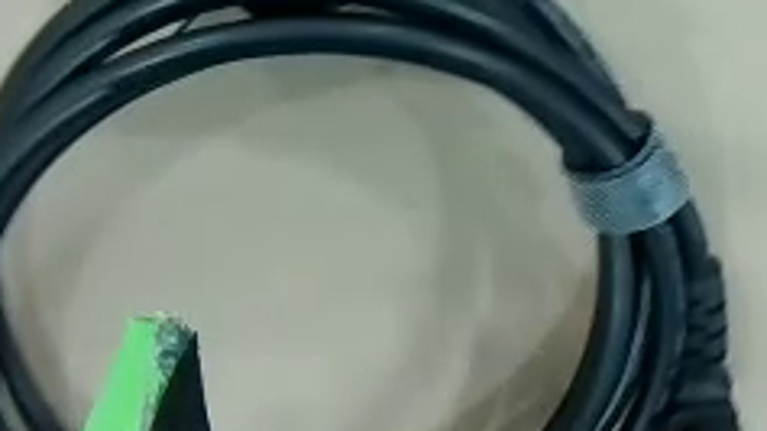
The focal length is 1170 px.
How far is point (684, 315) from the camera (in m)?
0.224
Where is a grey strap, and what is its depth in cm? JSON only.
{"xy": [629, 199], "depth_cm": 20.9}
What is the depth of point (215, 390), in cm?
23.8
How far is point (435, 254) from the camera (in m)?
0.243
